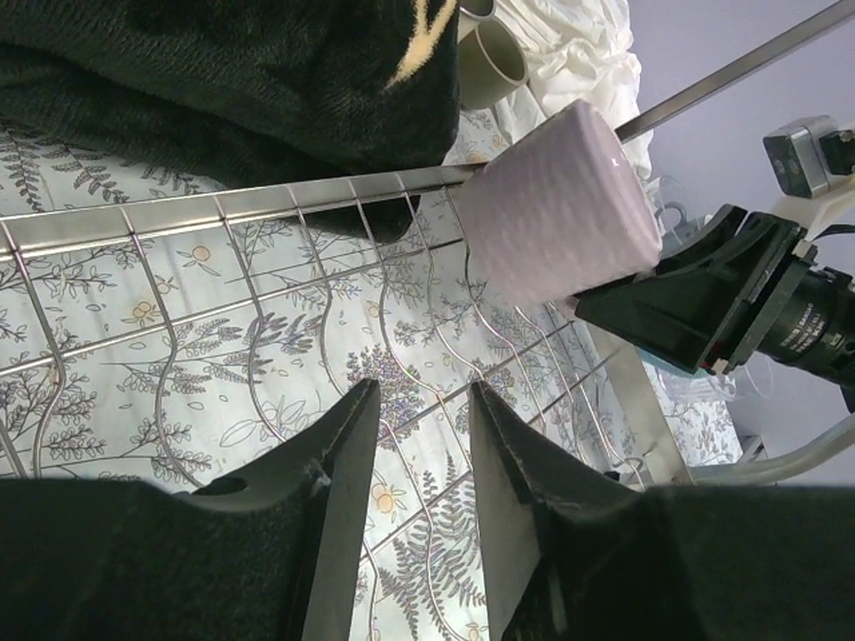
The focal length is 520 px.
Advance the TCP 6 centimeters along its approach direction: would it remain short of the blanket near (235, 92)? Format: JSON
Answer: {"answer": true}
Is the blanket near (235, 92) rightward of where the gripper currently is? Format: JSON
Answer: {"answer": false}
